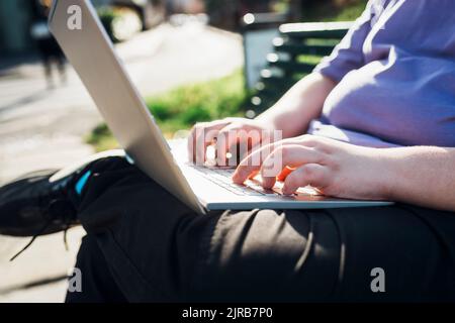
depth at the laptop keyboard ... 46 in
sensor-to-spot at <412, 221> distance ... 43 in
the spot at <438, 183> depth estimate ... 44 in
